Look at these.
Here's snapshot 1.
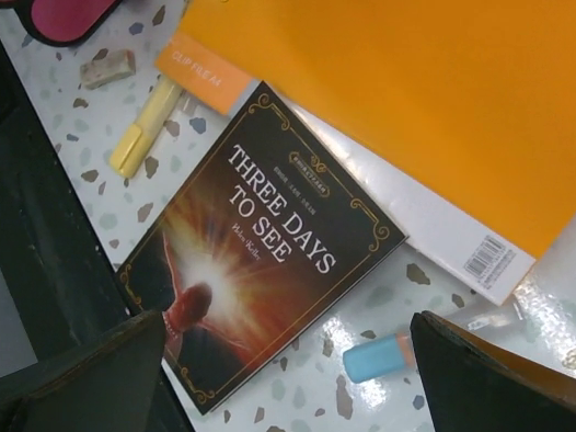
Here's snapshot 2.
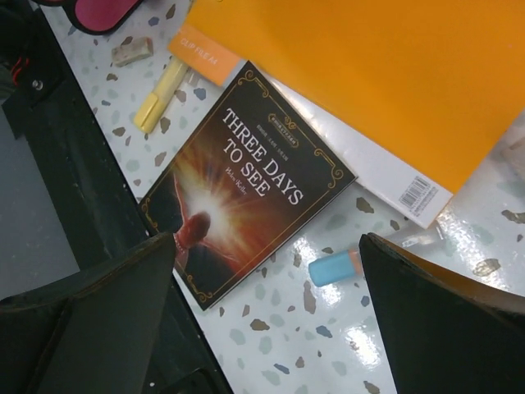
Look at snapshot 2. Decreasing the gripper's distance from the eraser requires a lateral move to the left.
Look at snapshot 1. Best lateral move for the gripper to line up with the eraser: left.
